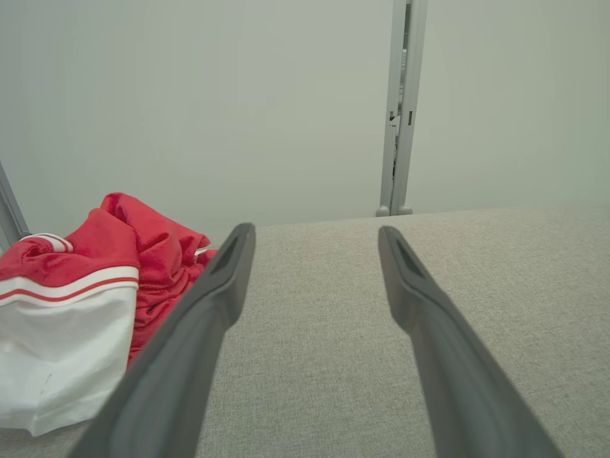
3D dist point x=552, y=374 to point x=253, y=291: 28.3 cm
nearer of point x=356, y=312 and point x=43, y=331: point x=43, y=331
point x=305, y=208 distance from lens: 87.3 cm
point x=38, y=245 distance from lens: 24.0 cm
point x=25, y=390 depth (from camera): 20.3 cm
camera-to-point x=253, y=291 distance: 35.1 cm
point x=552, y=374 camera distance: 24.6 cm
